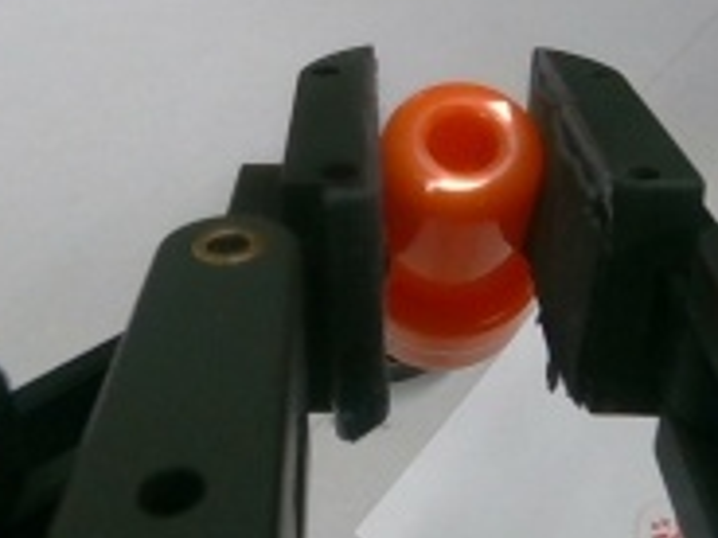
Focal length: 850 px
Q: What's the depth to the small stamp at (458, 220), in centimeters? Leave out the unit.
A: 9.7
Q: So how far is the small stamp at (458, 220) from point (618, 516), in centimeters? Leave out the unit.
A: 14.0
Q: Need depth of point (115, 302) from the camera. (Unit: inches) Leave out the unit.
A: 8.7
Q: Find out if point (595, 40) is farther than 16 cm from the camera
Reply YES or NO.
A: YES
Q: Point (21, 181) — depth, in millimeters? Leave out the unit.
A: 240
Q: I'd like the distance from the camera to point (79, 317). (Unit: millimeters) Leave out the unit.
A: 217
